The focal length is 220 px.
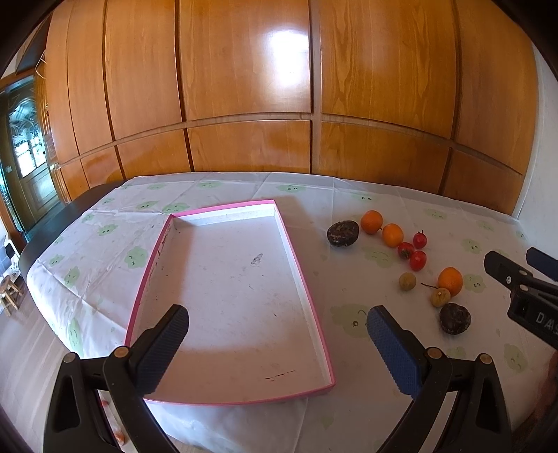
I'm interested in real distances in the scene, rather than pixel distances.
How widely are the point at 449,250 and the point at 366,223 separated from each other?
0.181 meters

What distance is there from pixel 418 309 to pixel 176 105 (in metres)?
0.745

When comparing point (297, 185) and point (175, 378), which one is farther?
point (297, 185)

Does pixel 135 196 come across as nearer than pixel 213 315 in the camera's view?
No

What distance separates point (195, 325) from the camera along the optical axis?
0.209 metres

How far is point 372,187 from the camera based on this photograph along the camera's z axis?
483 mm

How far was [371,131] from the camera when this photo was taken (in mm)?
448

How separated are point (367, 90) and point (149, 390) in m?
0.596

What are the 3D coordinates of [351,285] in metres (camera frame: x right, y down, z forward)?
(0.093, 0.054, 0.256)

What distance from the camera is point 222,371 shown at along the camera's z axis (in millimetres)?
170

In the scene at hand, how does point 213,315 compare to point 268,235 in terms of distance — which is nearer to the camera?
point 213,315

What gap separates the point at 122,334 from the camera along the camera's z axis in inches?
7.50

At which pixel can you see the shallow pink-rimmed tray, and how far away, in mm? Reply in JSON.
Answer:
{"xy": [267, 308], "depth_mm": 228}

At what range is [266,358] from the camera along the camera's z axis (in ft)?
0.597

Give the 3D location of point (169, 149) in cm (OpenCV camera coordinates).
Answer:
(-35.5, -30.9, 59.4)

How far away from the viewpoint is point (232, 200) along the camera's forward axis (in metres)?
0.432

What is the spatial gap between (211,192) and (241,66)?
1.131 feet

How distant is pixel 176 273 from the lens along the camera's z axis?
0.889ft
